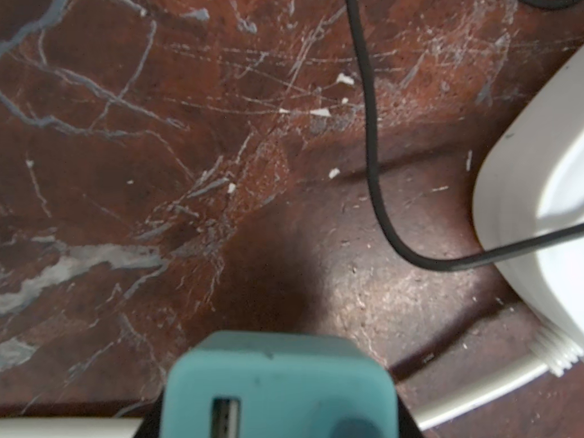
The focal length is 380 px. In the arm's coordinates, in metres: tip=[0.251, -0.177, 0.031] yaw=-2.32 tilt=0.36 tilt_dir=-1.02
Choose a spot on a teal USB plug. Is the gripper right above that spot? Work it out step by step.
Teal USB plug: pixel (271, 421)
Going straight down, the gripper lands at: (270, 342)
Gap right in the picture: about -0.004 m
Gap up in the picture: about 0.017 m (measured parallel to the ground, though from here the point appears below the landing spot)
Picture right, in the arm's axes = (cos(yaw), sin(yaw)) = (cos(-2.32), sin(-2.32)) = (-0.681, -0.732)
Picture up, in the arm's axes = (-sin(yaw), cos(yaw)) = (0.732, -0.681)
Move = gap right * picture right + gap up * picture up = -0.004 * (-0.681, -0.732) + 0.017 * (0.732, -0.681) = (0.015, -0.009) m
Goal = tip + move = (0.251, -0.177) + (0.015, -0.009) = (0.266, -0.186) m
Length of the move = sqrt(0.015^2 + (-0.009)^2) = 0.017 m
Lined up (within 0.02 m)? 0.017 < 0.02, so yes
